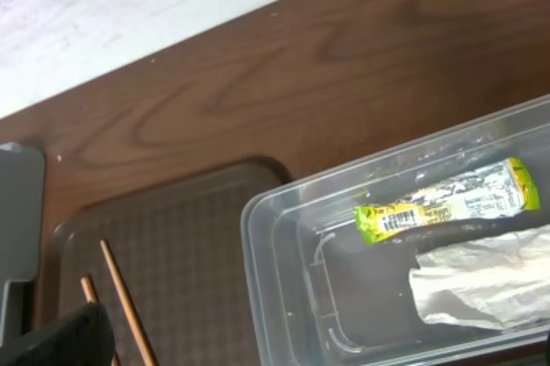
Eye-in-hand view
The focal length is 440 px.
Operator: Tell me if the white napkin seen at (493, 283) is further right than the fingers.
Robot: yes
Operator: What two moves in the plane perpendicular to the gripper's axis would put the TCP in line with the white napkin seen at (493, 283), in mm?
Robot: 121 millimetres right, then 129 millimetres down
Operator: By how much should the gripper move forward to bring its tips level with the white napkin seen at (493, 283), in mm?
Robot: approx. 189 millimetres
